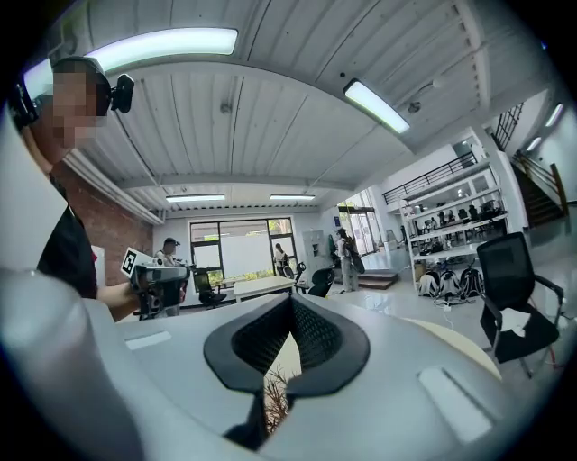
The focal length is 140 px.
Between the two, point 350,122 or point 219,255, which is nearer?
point 350,122

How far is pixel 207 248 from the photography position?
3.927 m

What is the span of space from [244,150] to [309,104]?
3.897 ft

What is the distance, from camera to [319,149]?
2.210 metres

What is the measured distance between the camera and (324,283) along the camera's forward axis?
1.243m

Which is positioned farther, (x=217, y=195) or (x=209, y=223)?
(x=209, y=223)

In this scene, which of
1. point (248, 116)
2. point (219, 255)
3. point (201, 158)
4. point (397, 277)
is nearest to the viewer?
point (248, 116)

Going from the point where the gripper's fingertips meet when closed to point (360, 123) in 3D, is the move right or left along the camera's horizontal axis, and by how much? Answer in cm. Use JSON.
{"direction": "right", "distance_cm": 107.9}

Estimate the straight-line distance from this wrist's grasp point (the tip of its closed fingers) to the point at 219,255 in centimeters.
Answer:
458.9

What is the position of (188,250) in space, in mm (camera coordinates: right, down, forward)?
(-3052, 717, 3550)

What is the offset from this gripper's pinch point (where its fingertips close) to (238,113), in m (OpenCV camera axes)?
(-0.606, -1.427, 1.193)

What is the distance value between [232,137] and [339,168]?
7.673ft

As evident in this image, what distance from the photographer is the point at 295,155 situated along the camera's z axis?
89.91 inches

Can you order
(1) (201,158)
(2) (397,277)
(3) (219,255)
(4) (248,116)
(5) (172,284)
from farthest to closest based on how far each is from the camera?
(3) (219,255) → (2) (397,277) → (1) (201,158) → (4) (248,116) → (5) (172,284)

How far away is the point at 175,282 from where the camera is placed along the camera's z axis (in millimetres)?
241

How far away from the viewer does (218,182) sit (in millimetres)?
2347

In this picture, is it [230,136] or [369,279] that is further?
[369,279]

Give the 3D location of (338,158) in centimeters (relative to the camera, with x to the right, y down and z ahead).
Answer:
(100.3, -141.1, 249.5)

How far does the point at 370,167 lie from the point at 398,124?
1786 millimetres

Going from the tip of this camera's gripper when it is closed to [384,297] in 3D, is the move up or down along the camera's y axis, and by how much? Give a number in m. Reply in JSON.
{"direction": "down", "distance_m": 1.366}

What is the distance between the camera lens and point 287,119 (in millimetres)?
1511

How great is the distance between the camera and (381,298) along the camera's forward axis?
2225 mm

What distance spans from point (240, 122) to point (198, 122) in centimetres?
53.1

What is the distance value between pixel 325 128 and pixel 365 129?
68.1 centimetres

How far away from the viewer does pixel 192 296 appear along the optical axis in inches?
128.69

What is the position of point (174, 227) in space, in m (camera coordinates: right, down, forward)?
(-3.539, 0.003, 3.455)

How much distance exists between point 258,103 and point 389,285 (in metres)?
4.137
